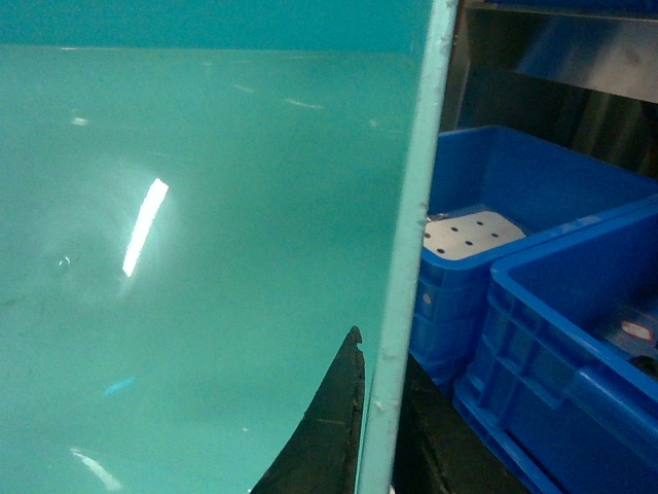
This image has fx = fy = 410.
Query: How far away from the viewer does pixel (x=485, y=455) sit, in millimeters? Tell me briefly.
Result: Roughly 64 mm from the viewpoint.
Query: Does pixel (x=219, y=334) fall at a range of less than 210 mm from the camera?
Result: yep
Query: What depth does the camera see pixel (x=134, y=445) at, in millimeters? Tell me briefly.
Result: Maybe 162 mm.
